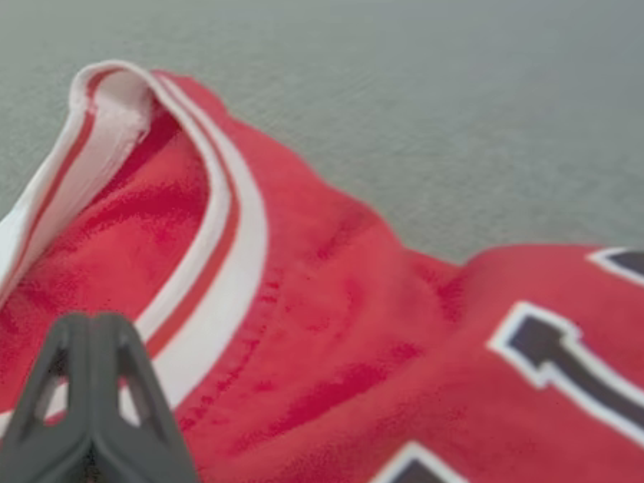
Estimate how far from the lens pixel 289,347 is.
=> 14.8 cm
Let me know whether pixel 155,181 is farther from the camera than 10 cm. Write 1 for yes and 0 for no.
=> 1
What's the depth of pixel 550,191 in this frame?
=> 25.8 cm
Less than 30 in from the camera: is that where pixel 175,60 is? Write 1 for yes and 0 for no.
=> 1
